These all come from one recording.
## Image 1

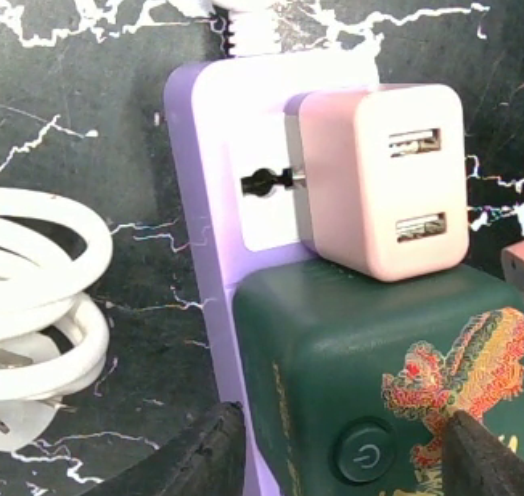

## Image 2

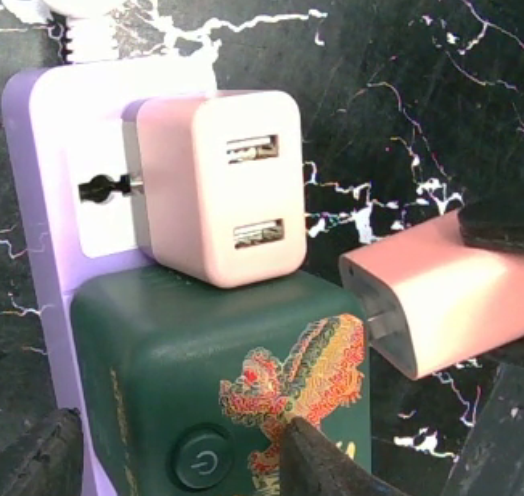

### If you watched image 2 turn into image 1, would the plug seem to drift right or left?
right

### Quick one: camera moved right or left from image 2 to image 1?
left

